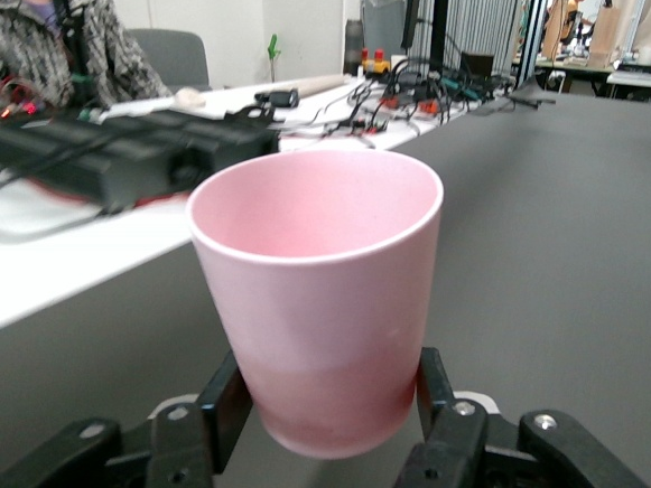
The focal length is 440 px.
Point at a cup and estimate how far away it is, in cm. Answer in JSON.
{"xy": [315, 241], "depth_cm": 15.1}
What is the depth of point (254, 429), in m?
0.23
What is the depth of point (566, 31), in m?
2.85
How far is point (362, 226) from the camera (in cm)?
14.5
